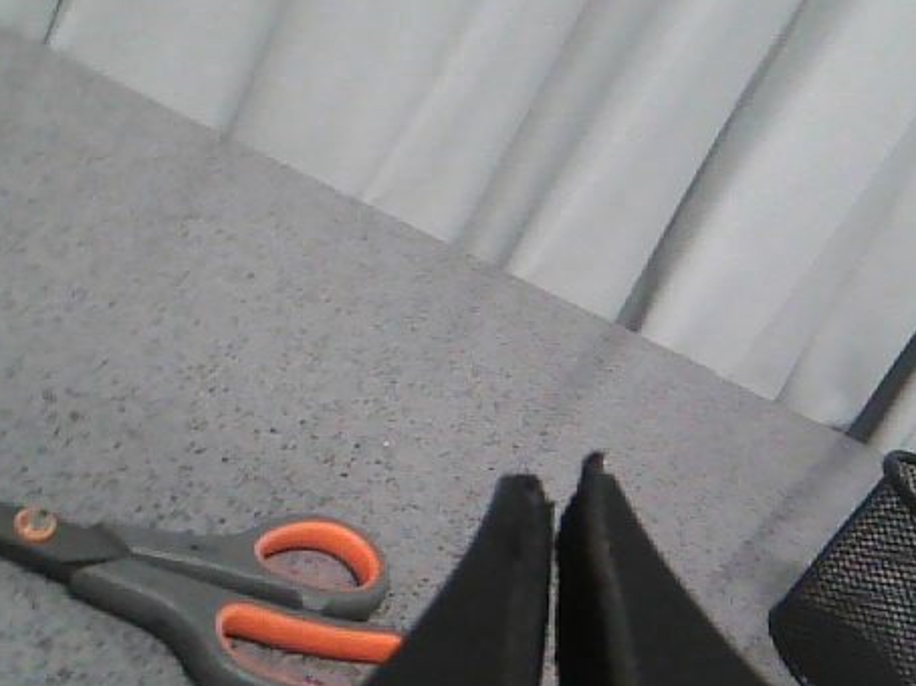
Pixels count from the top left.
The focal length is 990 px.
[request] lateral offset of the scissors from the gripper fingers, in cm? A rough figure will do.
[reply] left by 10 cm
[request] How deep is the scissors relative to the fingertips, in the gripper's pointing direction, in cm? A rough figure will do.
[reply] 13 cm
[request] Using the camera on my hand, how far up or down is the scissors from where I point, in cm? A rough figure will do.
[reply] down by 11 cm
